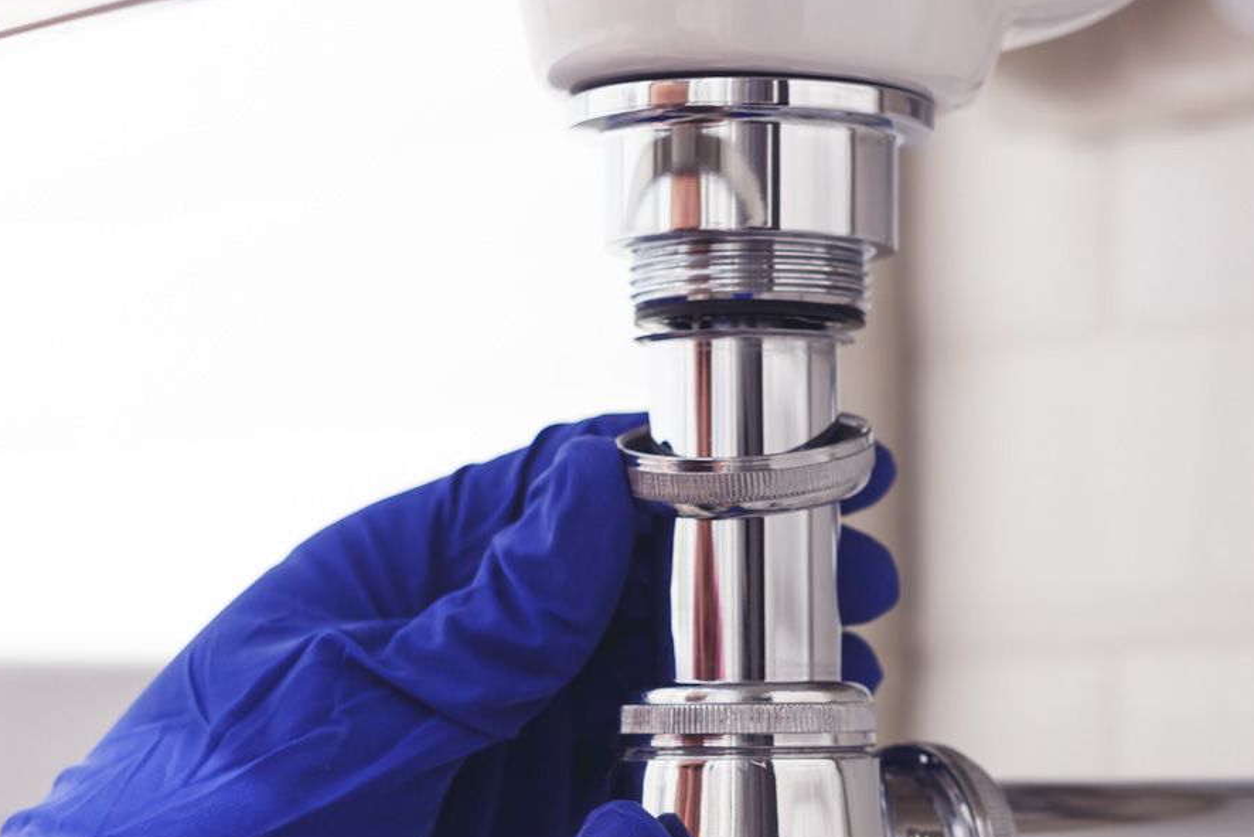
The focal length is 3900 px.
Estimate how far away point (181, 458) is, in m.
1.001
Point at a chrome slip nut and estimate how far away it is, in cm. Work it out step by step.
Position in the image: (752, 475)
Endpoints: (627, 483), (875, 466)
Span in the image = √((875 − 627)² + (483 − 466)²) = 249 px
Physical span ≈ 4.4 cm
Distance = focal length × physical span / span in the image = 3900 × 4.4 / 249 = 68.9 cm
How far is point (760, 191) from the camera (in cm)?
68.0
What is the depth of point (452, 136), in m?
1.046
